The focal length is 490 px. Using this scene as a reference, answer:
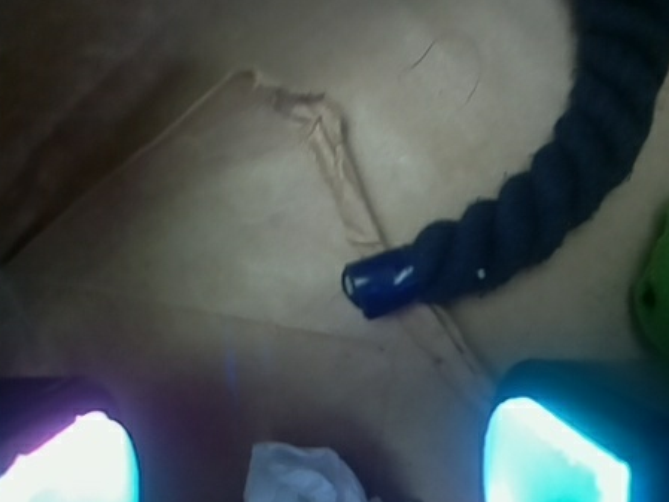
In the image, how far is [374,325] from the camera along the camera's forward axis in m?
0.120

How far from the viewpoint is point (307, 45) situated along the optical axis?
12.3 centimetres

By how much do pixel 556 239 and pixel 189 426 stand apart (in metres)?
0.100

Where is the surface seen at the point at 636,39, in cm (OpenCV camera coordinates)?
(6.3, -4.4, 10.2)

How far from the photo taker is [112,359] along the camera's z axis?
5.16 inches

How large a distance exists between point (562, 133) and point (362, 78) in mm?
47

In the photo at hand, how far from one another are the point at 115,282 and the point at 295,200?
0.181 feet

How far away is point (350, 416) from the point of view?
121 mm

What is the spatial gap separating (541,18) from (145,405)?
0.139 m

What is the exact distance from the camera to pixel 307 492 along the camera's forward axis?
9.7cm

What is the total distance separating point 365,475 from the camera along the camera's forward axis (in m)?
0.119

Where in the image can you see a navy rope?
[578,125]

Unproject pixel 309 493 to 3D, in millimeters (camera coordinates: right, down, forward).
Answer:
(-5, 48, 97)

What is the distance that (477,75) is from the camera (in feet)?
0.383

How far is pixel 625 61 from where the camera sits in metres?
0.103
